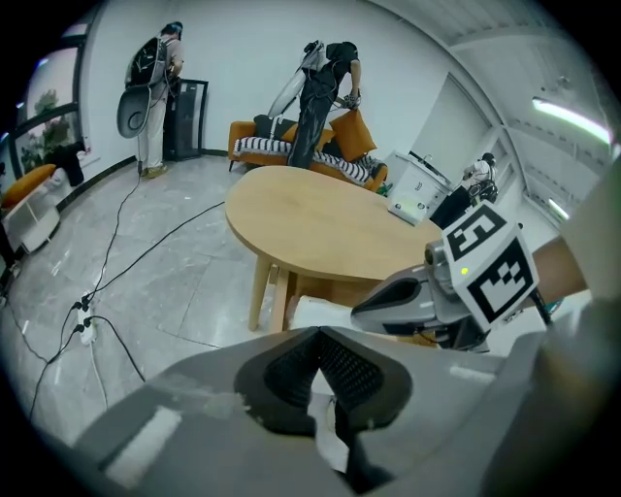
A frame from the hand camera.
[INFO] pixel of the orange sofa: (239, 132)
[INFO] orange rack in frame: No
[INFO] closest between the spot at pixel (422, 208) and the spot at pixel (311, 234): The spot at pixel (311, 234)
